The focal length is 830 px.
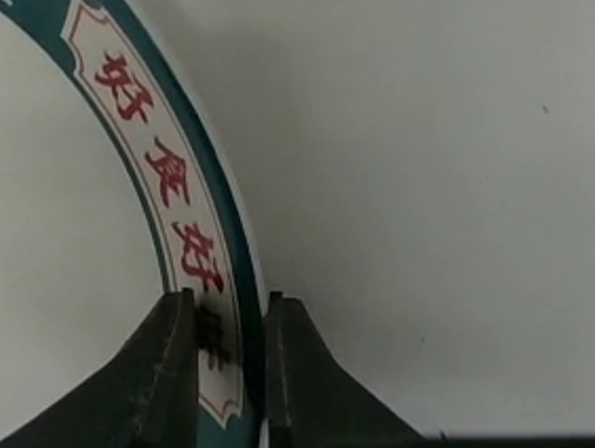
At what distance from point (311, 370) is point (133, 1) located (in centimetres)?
6.8

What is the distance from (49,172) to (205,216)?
32 mm

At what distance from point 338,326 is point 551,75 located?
0.178 feet

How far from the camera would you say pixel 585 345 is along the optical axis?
0.129 metres

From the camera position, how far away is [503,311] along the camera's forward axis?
0.132 meters

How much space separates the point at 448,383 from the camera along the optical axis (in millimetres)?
140

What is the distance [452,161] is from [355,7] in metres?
0.028

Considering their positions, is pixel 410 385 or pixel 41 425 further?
pixel 410 385

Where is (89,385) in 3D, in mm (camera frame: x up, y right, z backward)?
(-19, -25, -98)

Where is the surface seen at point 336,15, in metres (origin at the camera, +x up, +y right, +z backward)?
(0.032, 0.006, -0.125)

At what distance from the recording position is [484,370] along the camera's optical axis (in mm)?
137

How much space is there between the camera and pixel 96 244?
151 millimetres

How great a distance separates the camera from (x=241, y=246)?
0.140 meters

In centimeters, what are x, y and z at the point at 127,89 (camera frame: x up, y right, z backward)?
(2.2, -2.8, -13.7)

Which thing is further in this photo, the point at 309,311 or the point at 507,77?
the point at 309,311

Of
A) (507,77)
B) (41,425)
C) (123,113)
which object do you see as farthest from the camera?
(123,113)

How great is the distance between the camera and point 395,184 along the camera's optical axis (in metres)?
0.131

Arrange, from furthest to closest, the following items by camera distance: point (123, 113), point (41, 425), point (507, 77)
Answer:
1. point (123, 113)
2. point (507, 77)
3. point (41, 425)

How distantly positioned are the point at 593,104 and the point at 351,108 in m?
0.035

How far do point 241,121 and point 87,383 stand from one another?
0.053m

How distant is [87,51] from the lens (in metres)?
0.137

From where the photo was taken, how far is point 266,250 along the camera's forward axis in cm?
14.1

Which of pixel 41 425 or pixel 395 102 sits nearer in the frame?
pixel 41 425
